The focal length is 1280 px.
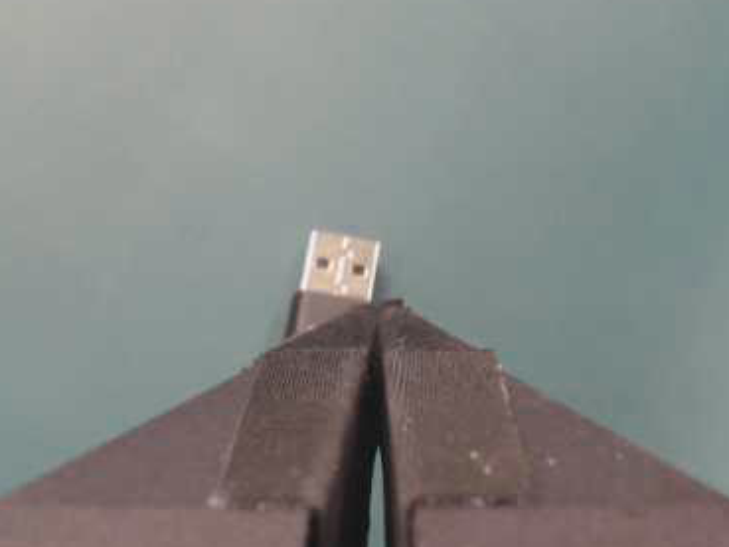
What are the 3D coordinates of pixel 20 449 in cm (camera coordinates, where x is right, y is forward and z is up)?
(-5.3, 19.9, -2.7)

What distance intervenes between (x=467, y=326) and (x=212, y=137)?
6.0cm

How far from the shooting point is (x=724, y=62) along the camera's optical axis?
0.861 ft

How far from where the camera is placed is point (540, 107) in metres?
0.250

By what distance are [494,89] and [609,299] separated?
5.2 centimetres

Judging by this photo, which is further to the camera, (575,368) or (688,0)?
(688,0)

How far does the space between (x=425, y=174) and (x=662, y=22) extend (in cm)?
6.8

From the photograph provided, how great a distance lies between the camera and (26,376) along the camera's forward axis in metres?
0.206

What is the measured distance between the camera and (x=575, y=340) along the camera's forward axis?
0.220m

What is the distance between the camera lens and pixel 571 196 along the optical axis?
9.37 inches

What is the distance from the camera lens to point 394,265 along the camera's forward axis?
0.225 metres

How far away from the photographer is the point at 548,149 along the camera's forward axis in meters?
0.244

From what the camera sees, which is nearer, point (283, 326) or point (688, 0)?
point (283, 326)

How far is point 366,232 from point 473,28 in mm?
58

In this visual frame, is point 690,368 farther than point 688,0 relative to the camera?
No

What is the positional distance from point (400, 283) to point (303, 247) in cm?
1.8

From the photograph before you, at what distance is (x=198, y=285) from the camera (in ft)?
0.719

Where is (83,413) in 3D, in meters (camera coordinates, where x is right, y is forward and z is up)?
(-0.045, 0.204, -0.022)

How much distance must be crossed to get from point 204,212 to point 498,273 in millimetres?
53

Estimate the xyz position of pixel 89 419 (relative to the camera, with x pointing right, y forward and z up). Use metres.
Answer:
(-0.044, 0.203, -0.023)

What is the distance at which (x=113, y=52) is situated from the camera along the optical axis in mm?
249
